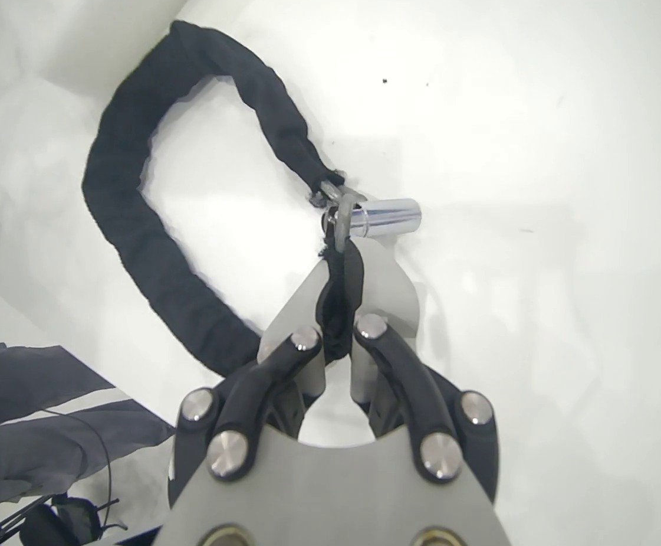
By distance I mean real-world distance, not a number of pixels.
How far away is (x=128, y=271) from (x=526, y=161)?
0.263m

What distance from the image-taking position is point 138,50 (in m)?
0.182

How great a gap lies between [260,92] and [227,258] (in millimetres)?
104

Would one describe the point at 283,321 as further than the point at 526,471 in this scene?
No

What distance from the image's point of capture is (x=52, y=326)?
24.7cm

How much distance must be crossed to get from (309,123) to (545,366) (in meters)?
0.193

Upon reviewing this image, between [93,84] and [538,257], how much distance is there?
0.984 ft

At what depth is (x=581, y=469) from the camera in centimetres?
14.8

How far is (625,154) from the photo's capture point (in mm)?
128

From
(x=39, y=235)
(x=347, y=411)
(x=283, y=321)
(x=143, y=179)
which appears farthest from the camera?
(x=39, y=235)

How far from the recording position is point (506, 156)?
0.143m

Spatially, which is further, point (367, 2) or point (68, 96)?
point (68, 96)

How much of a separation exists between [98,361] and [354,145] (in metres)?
0.268

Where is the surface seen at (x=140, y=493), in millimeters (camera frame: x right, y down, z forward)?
(-861, 999, 1241)

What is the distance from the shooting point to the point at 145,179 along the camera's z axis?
0.667 feet

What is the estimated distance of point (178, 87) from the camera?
18.3cm

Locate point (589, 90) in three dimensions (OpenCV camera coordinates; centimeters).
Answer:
(13.3, -9.4, 12.9)

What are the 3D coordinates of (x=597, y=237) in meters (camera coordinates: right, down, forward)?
(0.138, -0.018, 0.136)

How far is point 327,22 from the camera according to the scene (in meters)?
0.158

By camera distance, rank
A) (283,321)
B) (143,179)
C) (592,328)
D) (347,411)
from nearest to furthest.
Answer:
(283,321) < (592,328) < (347,411) < (143,179)

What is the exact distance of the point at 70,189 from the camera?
0.739 feet

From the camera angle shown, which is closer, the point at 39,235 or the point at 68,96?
the point at 68,96

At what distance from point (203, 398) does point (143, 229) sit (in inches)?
6.76
